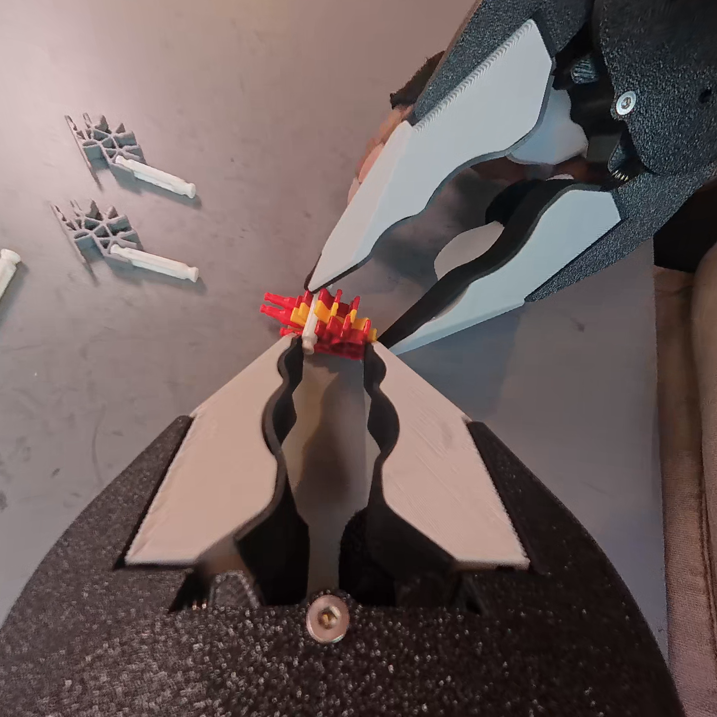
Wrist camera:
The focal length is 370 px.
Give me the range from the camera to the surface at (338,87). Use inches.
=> Somewhere near 8.8 inches.
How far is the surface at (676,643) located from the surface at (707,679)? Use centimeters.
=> Somewhere around 1.3 centimeters.
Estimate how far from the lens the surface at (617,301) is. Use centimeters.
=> The depth is 22.7 centimeters.
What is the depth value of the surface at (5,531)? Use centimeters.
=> Roughly 10.9 centimeters.
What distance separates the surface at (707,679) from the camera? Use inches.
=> Estimated at 6.0 inches.
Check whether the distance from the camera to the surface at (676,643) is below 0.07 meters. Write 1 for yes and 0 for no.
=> 0
